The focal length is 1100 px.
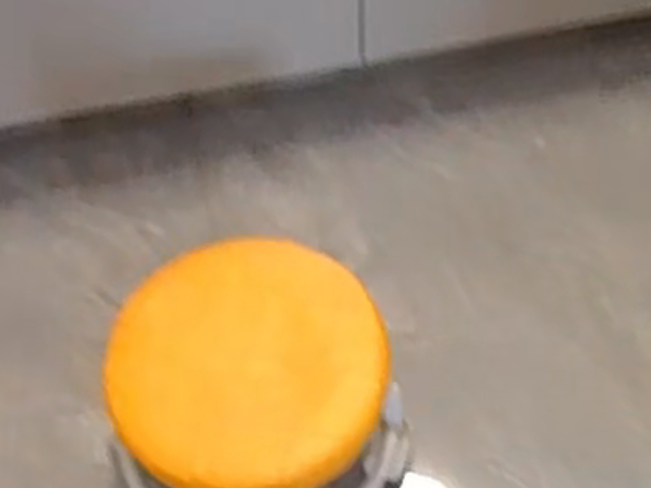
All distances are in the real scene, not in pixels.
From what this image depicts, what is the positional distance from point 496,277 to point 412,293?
0.097 meters

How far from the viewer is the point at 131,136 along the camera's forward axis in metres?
1.340

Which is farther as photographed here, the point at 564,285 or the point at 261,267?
the point at 564,285

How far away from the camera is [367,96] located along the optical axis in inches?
54.90

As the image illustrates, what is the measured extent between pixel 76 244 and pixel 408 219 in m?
0.385

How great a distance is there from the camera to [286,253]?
1.018m

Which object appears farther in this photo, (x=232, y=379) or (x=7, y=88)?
(x=7, y=88)

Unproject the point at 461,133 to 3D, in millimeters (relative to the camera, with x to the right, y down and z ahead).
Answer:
(168, -136, 1347)

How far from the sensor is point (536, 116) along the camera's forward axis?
52.56 inches

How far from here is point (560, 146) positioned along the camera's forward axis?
1298mm

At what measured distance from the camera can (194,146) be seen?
1.348m

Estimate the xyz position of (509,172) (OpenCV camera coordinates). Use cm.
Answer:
(21.9, -8.5, 130.1)

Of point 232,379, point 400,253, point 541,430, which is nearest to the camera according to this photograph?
point 232,379

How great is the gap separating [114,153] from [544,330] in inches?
21.67

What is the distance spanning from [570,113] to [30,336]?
26.73 inches

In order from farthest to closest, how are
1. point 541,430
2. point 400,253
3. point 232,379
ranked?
point 400,253 > point 541,430 > point 232,379

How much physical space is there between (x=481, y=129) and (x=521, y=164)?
2.92 inches

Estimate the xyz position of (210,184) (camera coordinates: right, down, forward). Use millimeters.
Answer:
(-138, -72, 1338)

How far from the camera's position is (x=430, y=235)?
128.1 cm

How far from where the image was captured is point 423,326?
122.4 cm

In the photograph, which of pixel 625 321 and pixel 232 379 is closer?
pixel 232 379

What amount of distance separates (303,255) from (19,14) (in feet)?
1.354

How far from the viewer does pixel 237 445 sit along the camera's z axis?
94.0cm
